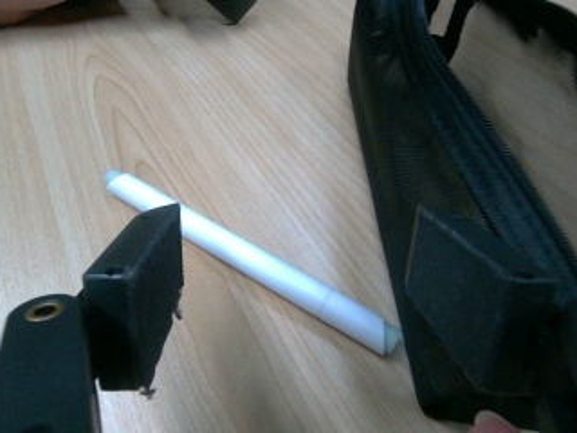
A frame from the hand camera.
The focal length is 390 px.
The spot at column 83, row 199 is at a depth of 18 cm.
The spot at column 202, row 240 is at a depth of 17 cm.
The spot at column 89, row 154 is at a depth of 20 cm.
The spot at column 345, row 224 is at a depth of 19 cm.
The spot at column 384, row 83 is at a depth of 16 cm.
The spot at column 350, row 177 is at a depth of 21 cm.
